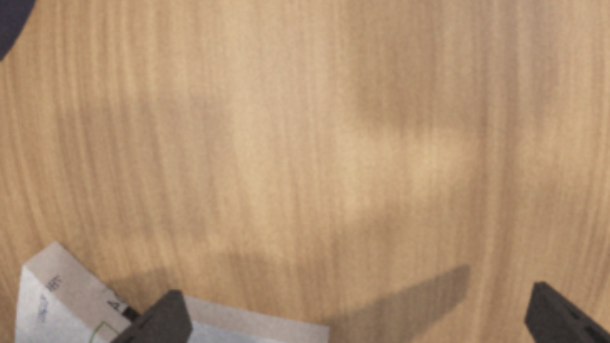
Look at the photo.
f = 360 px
<question>How far ahead of the fingertips is the point at (543,61), measured along the gripper's pointing direction, in m?</question>
<answer>0.026 meters</answer>
<question>How far ahead of the fingertips is the point at (463,30), measured along the gripper's pointing direction, in m?</question>
<answer>0.027 meters</answer>
<question>The box @ (64,315) — how much sideways and how much up or down to line up, in m?</question>
<answer>0.112 meters left and 0.015 meters down</answer>
<question>Give the horizontal offset in the image from the fingertips to the point at (543,61). Report lengths in m.</question>
<answer>0.058 meters right</answer>
<question>is the point at (463,30) on the gripper's right side</question>
<answer>Yes</answer>
<question>To have my jaws aim straight at the point at (543,61), which way in my camera view: up or down?</question>
<answer>Up</answer>
<question>In the tool frame, what's the up-or-down component of the offset to the point at (463,30) from the tool axis, in m?</question>
<answer>0.076 meters up</answer>
